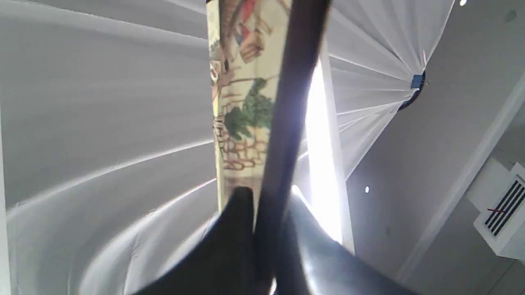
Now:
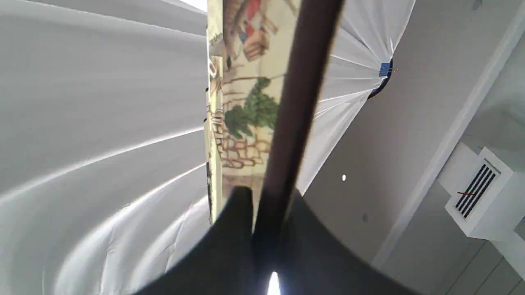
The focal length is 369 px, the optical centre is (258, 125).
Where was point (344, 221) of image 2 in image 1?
[366, 234]
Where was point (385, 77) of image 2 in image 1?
[417, 89]
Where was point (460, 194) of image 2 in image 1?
[490, 211]
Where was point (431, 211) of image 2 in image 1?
[458, 227]
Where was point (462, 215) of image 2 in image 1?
[492, 233]
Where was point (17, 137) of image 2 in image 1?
[52, 141]
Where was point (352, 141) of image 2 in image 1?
[376, 153]
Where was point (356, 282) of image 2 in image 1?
on the gripper
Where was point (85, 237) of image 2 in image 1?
[112, 241]
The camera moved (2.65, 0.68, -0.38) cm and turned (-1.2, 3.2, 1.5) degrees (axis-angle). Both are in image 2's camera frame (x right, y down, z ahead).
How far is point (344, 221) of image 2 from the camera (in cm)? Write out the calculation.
Same point in image 1: (366, 234)
Lens distortion: small
With the camera's turn undone = (366, 234) rotated by (1.2, -3.2, -1.5) degrees = (346, 222)
Disparity in x = 346 - 344 = 2 px, too small to triangulate
Estimated depth: about 442.0 cm
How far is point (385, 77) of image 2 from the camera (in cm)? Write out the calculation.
Same point in image 1: (417, 89)
Lens distortion: small
With the camera's turn undone = (417, 89) rotated by (1.2, -3.2, -1.5) degrees = (392, 78)
Disparity in x = 392 - 385 = 7 px, too small to triangulate
Estimated depth: about 153.3 cm
